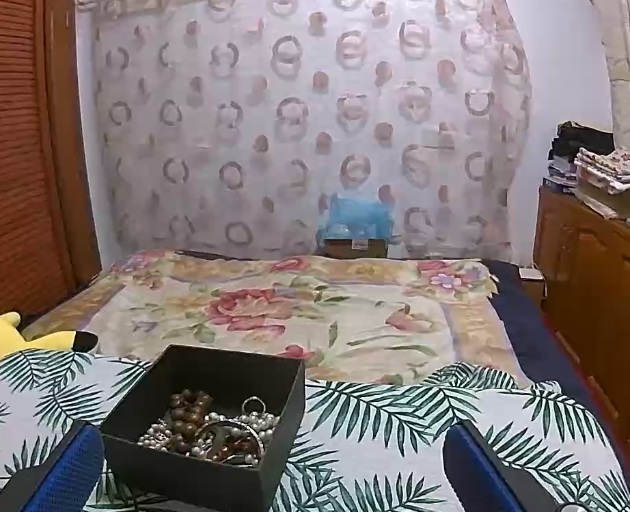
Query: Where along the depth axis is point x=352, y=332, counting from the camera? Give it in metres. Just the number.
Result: 1.07
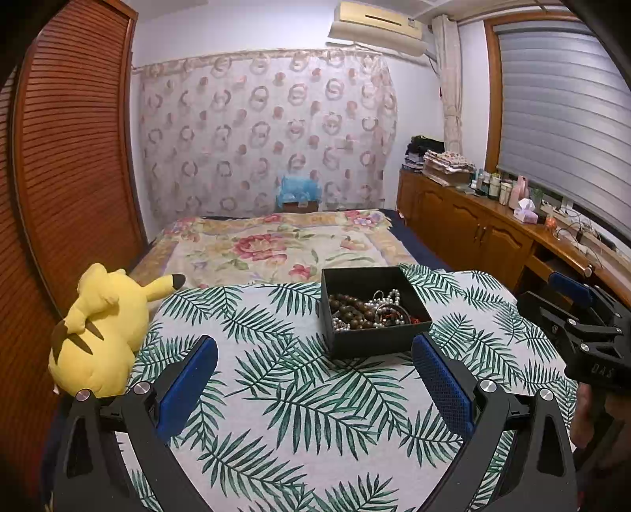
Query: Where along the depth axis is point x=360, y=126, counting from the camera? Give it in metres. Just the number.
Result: 1.86
